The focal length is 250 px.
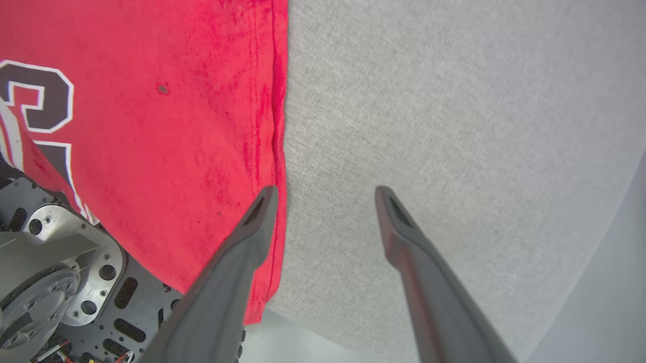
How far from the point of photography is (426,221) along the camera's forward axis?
0.20 m

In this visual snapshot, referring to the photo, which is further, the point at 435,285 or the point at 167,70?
the point at 167,70

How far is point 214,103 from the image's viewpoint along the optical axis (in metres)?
0.18

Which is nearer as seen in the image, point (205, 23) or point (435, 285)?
point (435, 285)

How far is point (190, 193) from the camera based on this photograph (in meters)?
0.18

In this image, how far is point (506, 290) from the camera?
0.22 m

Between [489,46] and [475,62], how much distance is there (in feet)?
0.07

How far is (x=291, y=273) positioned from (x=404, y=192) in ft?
0.38

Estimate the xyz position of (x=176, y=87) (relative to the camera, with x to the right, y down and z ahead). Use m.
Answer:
(-0.100, -0.063, 0.172)

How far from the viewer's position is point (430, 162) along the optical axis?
0.20m

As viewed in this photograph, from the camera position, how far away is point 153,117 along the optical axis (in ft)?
0.56

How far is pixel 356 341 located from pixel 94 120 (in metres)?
0.27

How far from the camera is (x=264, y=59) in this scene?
0.18 meters

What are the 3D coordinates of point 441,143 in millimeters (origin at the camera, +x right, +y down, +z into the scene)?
(98, -28, 201)

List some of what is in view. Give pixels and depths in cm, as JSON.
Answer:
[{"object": "hem", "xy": [278, 125], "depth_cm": 18.5}]

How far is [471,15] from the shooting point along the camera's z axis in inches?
7.77

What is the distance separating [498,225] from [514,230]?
0.055 feet
